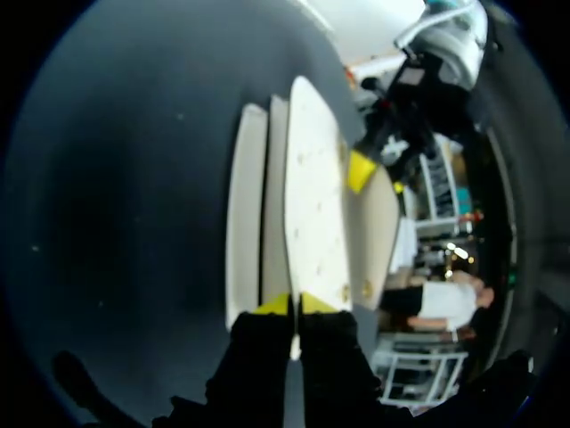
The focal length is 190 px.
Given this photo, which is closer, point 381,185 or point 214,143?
point 214,143

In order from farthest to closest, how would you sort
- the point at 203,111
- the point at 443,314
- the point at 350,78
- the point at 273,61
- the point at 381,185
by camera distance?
1. the point at 350,78
2. the point at 443,314
3. the point at 273,61
4. the point at 381,185
5. the point at 203,111

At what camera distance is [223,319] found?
11.9cm

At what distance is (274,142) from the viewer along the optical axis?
0.167m

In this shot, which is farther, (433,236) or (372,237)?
(433,236)

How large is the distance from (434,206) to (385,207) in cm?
256.3

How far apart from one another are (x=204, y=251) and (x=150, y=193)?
53mm

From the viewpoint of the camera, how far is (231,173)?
141 millimetres

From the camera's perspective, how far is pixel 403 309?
1633mm

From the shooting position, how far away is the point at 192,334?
97 millimetres

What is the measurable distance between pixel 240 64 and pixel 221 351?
0.275 metres

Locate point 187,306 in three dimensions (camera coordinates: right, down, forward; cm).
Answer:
(-6.8, 5.5, 10.0)

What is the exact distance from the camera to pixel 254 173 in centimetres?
15.5

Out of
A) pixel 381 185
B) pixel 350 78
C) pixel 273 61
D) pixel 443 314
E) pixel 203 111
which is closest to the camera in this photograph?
pixel 203 111

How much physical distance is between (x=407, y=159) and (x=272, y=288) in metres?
0.200

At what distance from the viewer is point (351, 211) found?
8.07 inches

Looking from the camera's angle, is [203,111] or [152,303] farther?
[203,111]

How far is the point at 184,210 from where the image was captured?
0.109 m

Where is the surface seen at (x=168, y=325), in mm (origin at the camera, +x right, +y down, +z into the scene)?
(-78, 65, 86)

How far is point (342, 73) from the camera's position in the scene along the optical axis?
19.28 inches

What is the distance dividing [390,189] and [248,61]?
0.219 meters

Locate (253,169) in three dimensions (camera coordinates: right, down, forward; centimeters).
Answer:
(-3.4, -4.4, 15.5)

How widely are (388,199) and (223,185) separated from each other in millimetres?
149
